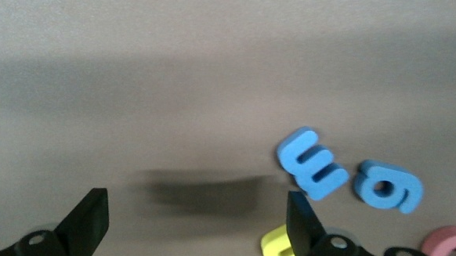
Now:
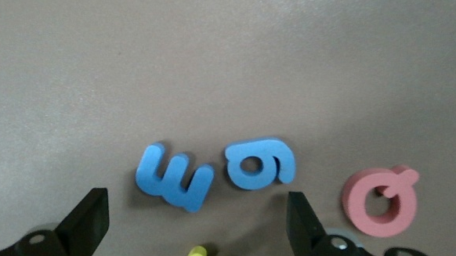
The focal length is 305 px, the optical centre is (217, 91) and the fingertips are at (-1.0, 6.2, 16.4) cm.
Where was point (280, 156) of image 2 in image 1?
[410, 190]
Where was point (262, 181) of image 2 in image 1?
[385, 203]
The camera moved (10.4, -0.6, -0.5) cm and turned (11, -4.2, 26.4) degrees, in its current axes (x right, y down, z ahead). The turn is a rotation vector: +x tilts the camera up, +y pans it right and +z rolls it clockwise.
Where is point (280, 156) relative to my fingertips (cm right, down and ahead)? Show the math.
Same point in image 1: (410, 190)
Lens distortion: small
Corrected for the turn = (410, 190) rotated by (-11, 4.2, -26.4) degrees = (496, 148)
Parallax in x = 496 - 280 = 216 px
Pixels from centre = 496 - 217 = 279 px
Depth = (focal length · move right - pixels from centre · move ahead) / parallax = (305 · 10.4 - 279 · (-0.5)) / 216 = (3172 - (-139.5)) / 216 = 3311.5 / 216 = 15.3 cm
Right of the camera = (x - centre x) · depth / focal length = (280 - 217) · 15.3 / 305 = 3.2 cm
Down from the camera = (y - centre y) · depth / focal length = (156 - 91) · 15.3 / 305 = 3.3 cm
From the fingertips = (right, down, depth) - fingertips = (3.2, 3.3, 15.3) - (-1.0, 6.2, 16.4) = (4.2, -2.9, -1.1) cm
Between the fingers? no
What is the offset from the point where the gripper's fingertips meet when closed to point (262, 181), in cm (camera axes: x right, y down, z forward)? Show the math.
Same point in image 1: (385, 203)
Lens distortion: small
Corrected for the turn = (385, 203) rotated by (-11, 4.2, -26.4) degrees = (479, 174)
Parallax in x = 479 - 262 = 217 px
Pixels from centre = 479 - 217 = 262 px
Depth = (focal length · move right - pixels from centre · move ahead) / parallax = (305 · 10.4 - 262 · (-0.5)) / 217 = (3172 - (-131)) / 217 = 3303 / 217 = 15.2 cm
Right of the camera = (x - centre x) · depth / focal length = (262 - 217) · 15.2 / 305 = 2.2 cm
Down from the camera = (y - centre y) · depth / focal length = (181 - 91) · 15.2 / 305 = 4.5 cm
From the fingertips = (right, down, depth) - fingertips = (2.2, 4.5, 15.2) - (-1.0, 6.2, 16.4) = (3.2, -1.7, -1.2) cm
Between the fingers? maybe
